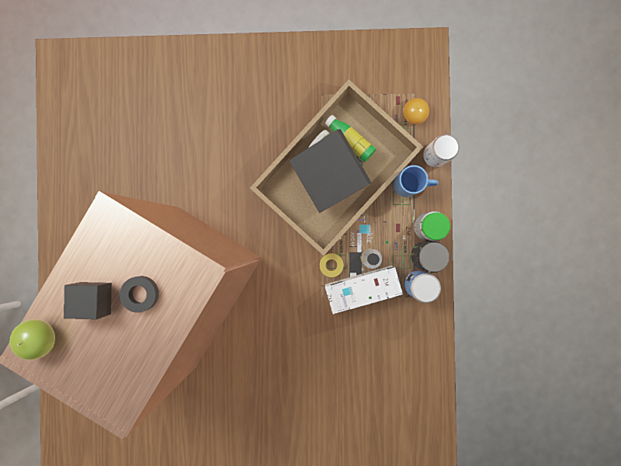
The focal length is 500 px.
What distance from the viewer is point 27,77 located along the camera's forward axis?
7.607ft

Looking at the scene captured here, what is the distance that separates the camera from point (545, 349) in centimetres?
224.0

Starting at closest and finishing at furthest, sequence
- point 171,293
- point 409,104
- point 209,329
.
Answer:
1. point 171,293
2. point 209,329
3. point 409,104

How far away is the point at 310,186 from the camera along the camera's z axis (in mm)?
1281

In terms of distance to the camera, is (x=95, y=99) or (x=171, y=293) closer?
(x=171, y=293)

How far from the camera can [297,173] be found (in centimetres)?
128.5

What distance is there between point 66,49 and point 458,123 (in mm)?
1602

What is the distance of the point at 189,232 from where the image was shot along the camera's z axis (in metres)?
1.047

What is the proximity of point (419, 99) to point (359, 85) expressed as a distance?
0.170 m

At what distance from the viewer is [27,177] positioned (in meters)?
2.315

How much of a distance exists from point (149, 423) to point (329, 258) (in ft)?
2.213

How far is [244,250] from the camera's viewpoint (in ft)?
4.247

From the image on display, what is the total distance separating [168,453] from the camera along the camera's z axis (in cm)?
137.5

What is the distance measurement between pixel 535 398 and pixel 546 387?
0.074m

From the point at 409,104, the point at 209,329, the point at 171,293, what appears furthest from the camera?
the point at 409,104

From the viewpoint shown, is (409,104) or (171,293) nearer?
(171,293)

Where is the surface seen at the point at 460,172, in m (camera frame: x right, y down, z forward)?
(0.678, -0.275, 2.256)

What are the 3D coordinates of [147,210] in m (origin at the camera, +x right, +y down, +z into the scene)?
(-0.329, -0.046, 1.006)

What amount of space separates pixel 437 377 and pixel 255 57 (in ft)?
3.289

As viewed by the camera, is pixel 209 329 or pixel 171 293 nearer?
pixel 171 293

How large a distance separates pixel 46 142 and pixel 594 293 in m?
2.234

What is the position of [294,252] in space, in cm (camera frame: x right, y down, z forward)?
(-4.4, 5.4, 136.9)

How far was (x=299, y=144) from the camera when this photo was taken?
133.6 centimetres
